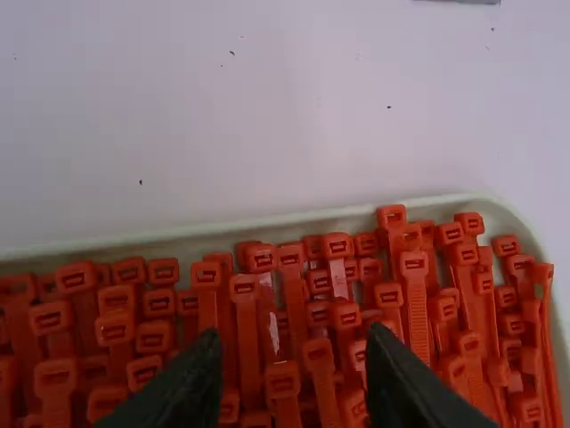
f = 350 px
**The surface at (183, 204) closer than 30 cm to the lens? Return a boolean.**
true

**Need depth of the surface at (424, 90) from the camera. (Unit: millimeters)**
163

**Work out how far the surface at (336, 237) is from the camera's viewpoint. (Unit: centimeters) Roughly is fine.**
12

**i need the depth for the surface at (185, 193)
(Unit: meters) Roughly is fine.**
0.12

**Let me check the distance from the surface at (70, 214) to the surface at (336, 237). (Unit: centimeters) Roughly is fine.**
9

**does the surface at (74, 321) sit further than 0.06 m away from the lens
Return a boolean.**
true

